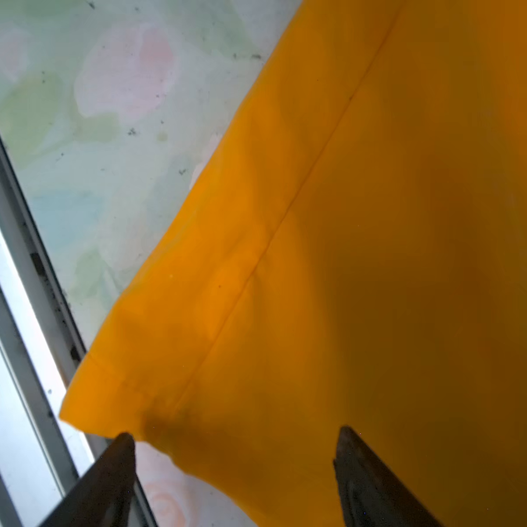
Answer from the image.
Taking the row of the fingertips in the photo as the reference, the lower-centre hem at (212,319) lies above it.
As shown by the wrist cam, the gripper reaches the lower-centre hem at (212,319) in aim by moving up.
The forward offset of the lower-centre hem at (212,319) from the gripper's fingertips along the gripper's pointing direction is 4 centimetres.
